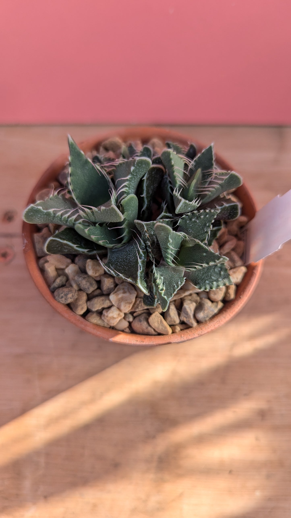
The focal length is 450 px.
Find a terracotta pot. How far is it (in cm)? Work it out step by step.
Position in the image: (124, 336)
Opposite edges: (41, 176), (228, 319)
Size in pixels = √((228 - 41)² + (319 - 176)²) = 235 px
True size ≈ 11.9 cm
Depth = focal length × true size / size in pixels = 450 × 11.9 / 235 = 22.8 cm
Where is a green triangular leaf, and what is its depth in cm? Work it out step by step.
Position in the image: (87, 179)
Opposite edges: (68, 137), (100, 205)
Size in pixels = √((100 - 68)² + (205 - 137)²) = 75 px
True size ≈ 3.5 cm
Depth = focal length × true size / size in pixels = 450 × 3.5 / 75 = 21.0 cm
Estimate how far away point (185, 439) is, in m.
0.23
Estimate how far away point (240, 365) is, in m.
0.25
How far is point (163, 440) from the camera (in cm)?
22.9
